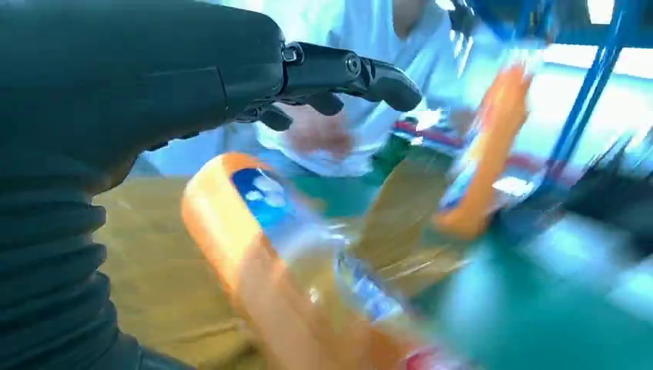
Query: Quick sanity check: the surface at (x=425, y=292) more than 20 centimetres out from the camera?
[A] No
[B] Yes
Result: B
